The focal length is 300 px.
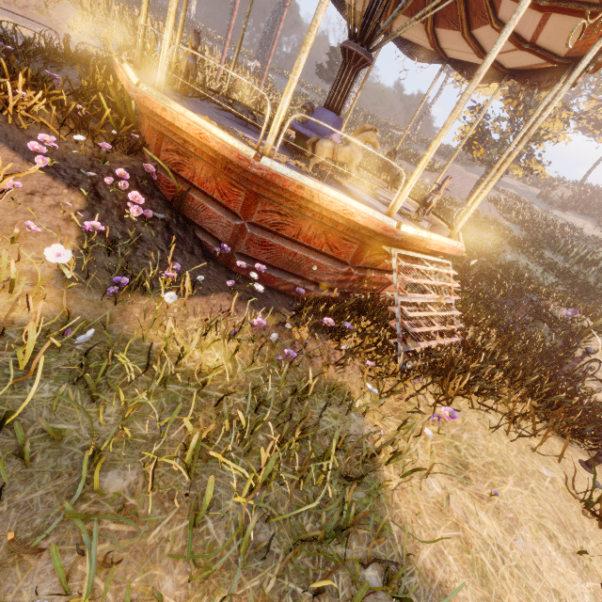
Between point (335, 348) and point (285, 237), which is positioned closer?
point (335, 348)

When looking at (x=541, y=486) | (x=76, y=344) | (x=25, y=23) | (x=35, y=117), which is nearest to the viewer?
(x=76, y=344)

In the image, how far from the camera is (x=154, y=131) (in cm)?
472

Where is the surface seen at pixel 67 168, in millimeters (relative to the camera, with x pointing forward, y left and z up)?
(4074, 3164, 1789)

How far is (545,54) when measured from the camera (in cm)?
547

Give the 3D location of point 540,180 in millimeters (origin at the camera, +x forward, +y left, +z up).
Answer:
(39312, -31266, 15786)

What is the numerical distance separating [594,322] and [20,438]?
13132mm

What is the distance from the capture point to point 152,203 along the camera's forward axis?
15.2 ft

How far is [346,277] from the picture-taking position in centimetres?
505

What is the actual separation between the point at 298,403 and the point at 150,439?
1400 mm

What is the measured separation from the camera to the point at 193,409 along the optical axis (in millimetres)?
2469

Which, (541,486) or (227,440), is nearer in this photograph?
(227,440)

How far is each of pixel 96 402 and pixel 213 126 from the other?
10.9 feet

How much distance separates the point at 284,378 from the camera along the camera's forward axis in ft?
10.8

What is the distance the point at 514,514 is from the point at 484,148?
60.2ft

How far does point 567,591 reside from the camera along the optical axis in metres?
2.47

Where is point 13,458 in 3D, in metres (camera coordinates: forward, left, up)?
(1.71, 1.63, -0.89)

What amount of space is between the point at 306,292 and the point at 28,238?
3.58 meters

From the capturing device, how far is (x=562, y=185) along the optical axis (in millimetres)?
38250

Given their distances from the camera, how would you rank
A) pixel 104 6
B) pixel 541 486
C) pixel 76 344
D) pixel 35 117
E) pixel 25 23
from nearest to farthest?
pixel 76 344 < pixel 541 486 < pixel 35 117 < pixel 25 23 < pixel 104 6

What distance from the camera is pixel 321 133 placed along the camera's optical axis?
6484 mm

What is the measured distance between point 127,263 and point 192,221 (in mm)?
1652

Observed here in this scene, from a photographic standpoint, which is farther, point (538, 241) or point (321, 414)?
point (538, 241)
